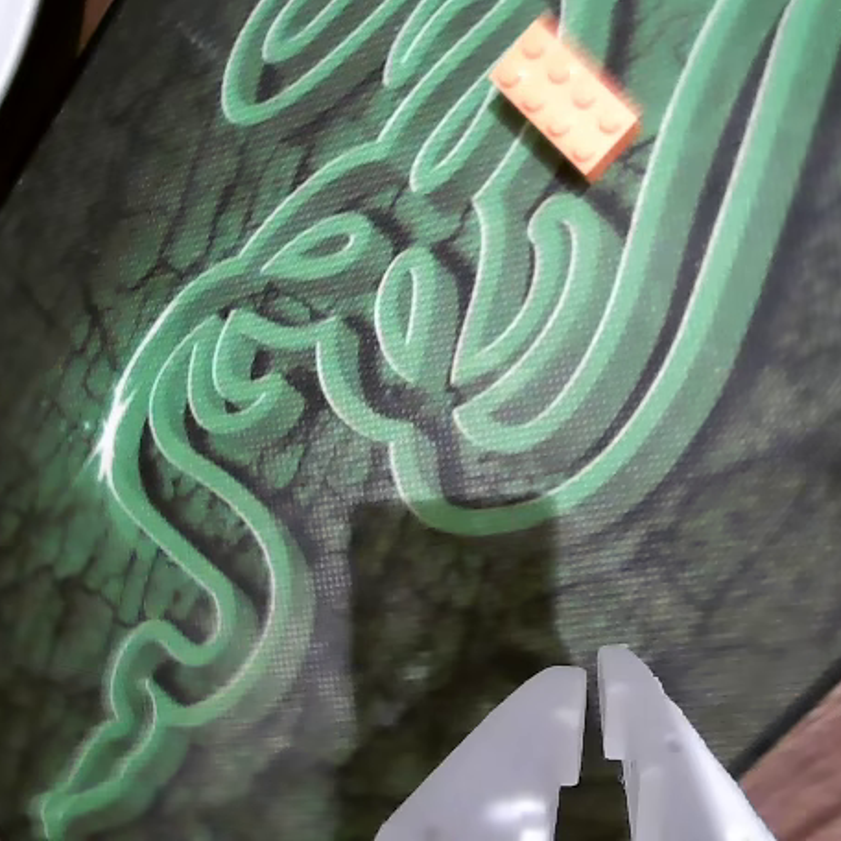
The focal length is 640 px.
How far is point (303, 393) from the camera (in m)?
0.183
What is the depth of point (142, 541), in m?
0.199
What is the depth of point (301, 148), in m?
0.179
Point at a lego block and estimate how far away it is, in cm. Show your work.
Pixel: (563, 94)
Edge pixels: (514, 42), (622, 153)
Span in pixels = sqrt((622 - 514)^2 + (153 - 42)^2) = 155 px
Physical span: about 3.6 cm
Distance from the camera = focal length * physical span / span in pixels = 640 * 3.6 / 155 = 14.9 cm
